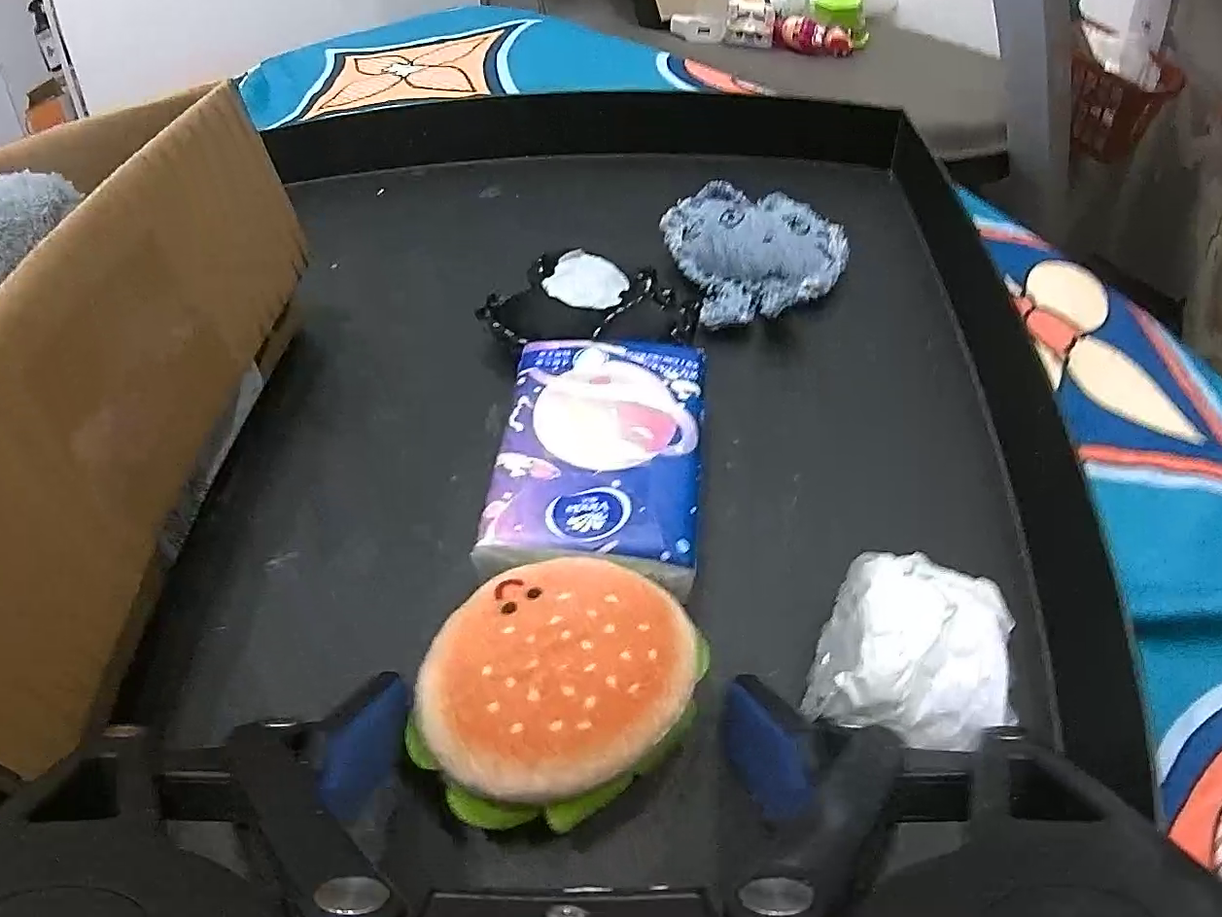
Q: If you flipped this picture across its vertical axis, on which side of the plush burger would the grey-blue plush be: left or right?
A: Left.
Q: If the camera were pointing due south, would the grey-blue plush be east or west of the plush burger?
A: West.
